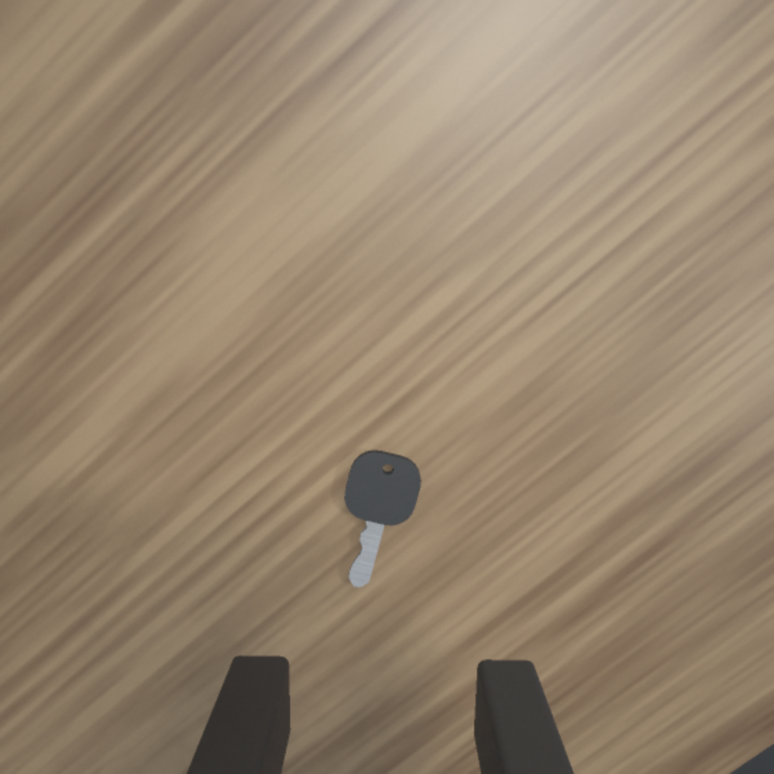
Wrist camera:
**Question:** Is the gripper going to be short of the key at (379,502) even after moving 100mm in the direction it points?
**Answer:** No

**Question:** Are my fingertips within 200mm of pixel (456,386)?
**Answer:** Yes

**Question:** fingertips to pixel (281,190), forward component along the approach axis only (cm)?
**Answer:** 8.4cm

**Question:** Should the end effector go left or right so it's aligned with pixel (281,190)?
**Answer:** Left

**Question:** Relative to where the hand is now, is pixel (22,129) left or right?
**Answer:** Left

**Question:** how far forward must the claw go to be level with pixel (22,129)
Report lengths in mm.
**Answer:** 83mm

